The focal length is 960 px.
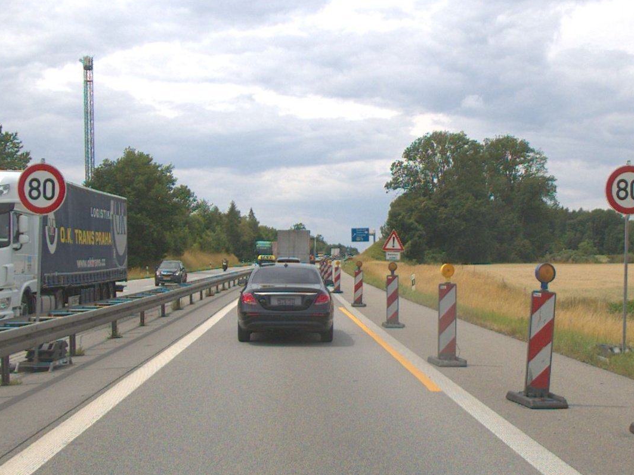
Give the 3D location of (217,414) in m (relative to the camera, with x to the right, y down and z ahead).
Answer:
(-0.99, 1.68, 9.53)

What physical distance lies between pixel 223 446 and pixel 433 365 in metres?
6.88

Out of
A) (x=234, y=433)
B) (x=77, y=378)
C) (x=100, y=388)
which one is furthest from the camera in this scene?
(x=77, y=378)

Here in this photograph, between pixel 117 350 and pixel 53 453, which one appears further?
pixel 117 350

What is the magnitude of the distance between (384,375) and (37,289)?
1494 cm

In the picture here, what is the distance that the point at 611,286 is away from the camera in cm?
7554

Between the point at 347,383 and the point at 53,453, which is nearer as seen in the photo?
the point at 53,453

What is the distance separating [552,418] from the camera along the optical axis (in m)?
9.56

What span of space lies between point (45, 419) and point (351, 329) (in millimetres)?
12908

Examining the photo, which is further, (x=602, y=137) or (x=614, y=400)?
(x=602, y=137)

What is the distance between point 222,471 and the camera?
7.03 metres

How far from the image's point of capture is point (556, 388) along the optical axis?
38.5 feet

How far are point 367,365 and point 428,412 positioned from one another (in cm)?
436

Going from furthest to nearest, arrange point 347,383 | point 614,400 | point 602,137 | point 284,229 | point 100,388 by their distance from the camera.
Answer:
point 284,229
point 602,137
point 347,383
point 100,388
point 614,400

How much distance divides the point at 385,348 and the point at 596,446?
886cm

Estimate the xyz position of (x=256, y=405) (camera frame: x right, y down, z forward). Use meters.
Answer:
(-0.64, 1.71, 10.20)

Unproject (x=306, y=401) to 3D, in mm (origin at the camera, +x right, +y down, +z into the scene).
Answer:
(-118, 1707, 10464)

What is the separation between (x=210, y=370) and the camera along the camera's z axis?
44.3ft

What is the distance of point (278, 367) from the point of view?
46.0 ft

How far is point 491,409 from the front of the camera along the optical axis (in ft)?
33.0

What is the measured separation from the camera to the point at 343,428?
8.86m

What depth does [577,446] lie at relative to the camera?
316 inches

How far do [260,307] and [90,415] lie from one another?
24.6ft
